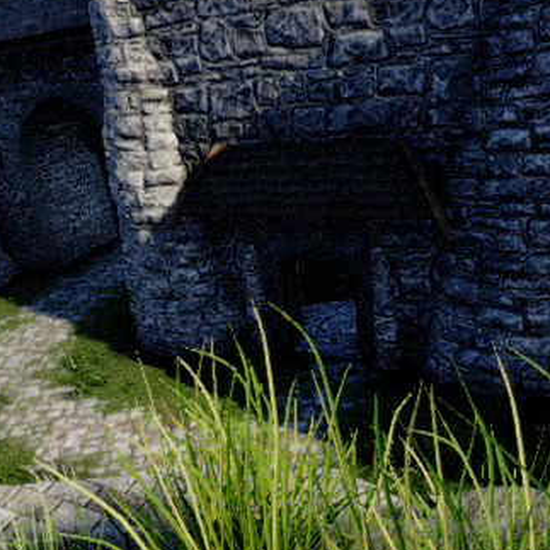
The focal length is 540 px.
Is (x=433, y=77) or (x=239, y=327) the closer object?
(x=433, y=77)

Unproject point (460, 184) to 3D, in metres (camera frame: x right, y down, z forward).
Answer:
(3.42, -1.68, 10.24)

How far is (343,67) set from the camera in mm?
10497

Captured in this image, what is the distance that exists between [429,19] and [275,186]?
4.19m

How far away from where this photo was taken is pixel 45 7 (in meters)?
16.0

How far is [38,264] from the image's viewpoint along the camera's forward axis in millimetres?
22091

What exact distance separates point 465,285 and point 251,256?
4.91 m

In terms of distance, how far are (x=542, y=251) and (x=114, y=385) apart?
10.0 metres

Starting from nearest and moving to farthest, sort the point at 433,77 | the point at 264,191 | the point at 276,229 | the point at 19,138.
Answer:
1. the point at 433,77
2. the point at 264,191
3. the point at 276,229
4. the point at 19,138

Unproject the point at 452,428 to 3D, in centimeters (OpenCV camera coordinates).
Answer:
(316, 274, 992)

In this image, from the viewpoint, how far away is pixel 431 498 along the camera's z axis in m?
2.75

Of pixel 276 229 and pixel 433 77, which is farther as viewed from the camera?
pixel 276 229

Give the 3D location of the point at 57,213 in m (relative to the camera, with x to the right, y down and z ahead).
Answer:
(-8.73, -2.46, 21.42)

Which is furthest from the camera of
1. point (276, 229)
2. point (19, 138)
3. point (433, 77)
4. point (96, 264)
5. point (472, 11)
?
point (96, 264)

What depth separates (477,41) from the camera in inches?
371

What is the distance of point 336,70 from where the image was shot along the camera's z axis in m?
10.6

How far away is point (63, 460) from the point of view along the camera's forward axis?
442 inches

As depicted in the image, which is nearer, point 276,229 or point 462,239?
point 462,239

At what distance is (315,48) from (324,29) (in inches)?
14.4

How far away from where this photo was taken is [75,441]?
11725 mm

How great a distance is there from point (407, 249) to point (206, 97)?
216 inches

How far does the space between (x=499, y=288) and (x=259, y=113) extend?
5983 millimetres

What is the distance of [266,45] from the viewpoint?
10928 millimetres
